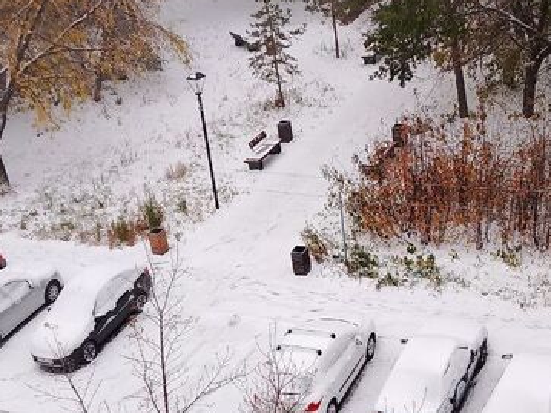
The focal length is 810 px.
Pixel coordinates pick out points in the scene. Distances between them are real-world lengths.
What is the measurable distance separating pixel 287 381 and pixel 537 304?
21.4 ft

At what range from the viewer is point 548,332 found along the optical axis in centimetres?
1690

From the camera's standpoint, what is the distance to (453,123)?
2662 cm

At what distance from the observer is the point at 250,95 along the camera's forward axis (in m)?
31.8

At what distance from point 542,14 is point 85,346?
1526 cm

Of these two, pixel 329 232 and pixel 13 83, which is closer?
pixel 329 232

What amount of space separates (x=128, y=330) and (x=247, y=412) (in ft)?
14.9

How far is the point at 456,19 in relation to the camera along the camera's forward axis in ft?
70.6

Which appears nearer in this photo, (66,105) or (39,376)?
(39,376)

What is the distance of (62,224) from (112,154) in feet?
19.2

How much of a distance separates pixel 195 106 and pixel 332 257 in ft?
43.8

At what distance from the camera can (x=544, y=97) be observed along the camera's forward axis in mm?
26381

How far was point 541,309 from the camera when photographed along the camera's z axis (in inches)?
692

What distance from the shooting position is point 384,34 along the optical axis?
21.4 m

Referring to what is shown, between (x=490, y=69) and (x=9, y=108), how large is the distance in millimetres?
18441

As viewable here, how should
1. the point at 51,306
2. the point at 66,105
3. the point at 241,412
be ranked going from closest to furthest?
the point at 241,412 → the point at 51,306 → the point at 66,105

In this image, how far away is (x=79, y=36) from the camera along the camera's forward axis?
27395mm

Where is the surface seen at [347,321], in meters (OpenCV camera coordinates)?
(1.47, 2.35, 16.50)

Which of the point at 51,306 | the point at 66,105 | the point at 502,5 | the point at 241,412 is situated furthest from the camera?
the point at 66,105

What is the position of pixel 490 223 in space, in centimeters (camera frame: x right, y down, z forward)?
(549, 43, 2066)

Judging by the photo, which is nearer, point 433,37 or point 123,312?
point 123,312

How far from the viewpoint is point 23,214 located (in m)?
25.3

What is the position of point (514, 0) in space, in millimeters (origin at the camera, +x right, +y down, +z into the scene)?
(6723, -5773, 22739)
